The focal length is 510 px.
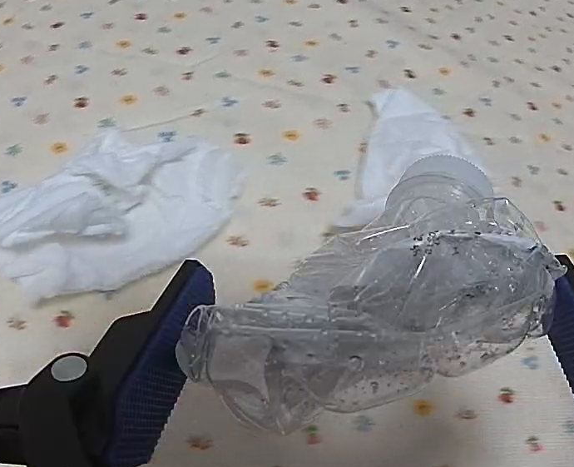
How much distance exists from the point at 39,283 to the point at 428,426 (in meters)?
0.154

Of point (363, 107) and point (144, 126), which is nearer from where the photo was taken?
point (144, 126)

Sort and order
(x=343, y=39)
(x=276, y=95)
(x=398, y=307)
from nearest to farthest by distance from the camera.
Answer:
1. (x=398, y=307)
2. (x=276, y=95)
3. (x=343, y=39)

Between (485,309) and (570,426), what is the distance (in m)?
0.127

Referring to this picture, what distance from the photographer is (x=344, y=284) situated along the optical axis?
11.4 centimetres

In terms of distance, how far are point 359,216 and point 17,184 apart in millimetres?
161

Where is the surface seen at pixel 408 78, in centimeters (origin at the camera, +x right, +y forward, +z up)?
(7.5, 30.1, 9.6)

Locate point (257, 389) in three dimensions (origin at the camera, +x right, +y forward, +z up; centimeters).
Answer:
(-0.7, 10.6, -3.4)

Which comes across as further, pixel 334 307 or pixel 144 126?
pixel 144 126

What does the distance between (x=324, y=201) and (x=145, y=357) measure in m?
0.159

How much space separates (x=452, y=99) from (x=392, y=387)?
0.233 m

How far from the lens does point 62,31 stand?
27.9 centimetres

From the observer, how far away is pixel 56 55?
26.6cm

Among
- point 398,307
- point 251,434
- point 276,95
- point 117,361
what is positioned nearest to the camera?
point 117,361

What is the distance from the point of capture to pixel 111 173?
0.200 m

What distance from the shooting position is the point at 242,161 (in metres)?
0.243

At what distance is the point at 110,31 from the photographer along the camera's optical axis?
0.286 meters

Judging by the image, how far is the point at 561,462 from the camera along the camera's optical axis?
17.4 centimetres

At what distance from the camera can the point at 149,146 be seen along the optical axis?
21.8 centimetres

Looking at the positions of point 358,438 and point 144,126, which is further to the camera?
point 144,126

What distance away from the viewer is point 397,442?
17.8 centimetres

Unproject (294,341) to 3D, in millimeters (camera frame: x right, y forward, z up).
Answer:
(1, 103, -22)

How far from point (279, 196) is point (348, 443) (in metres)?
0.114
